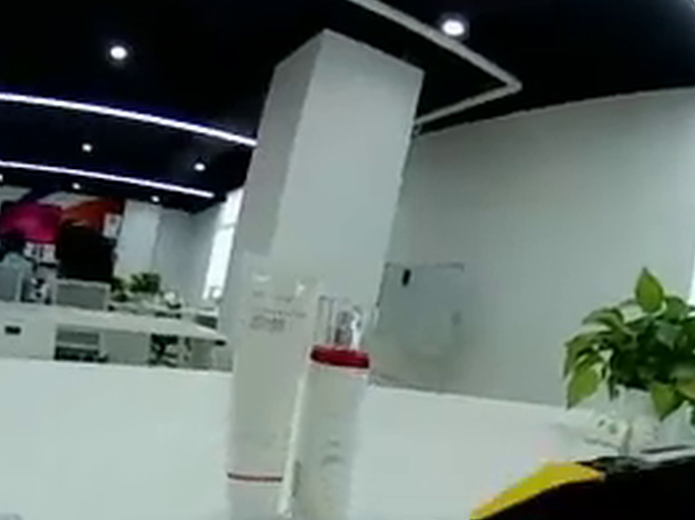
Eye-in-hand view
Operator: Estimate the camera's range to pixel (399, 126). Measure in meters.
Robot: 3.27 m
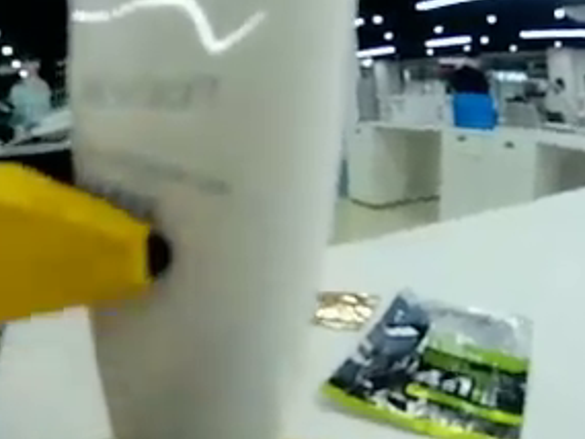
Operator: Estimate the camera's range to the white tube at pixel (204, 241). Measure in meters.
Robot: 0.05 m
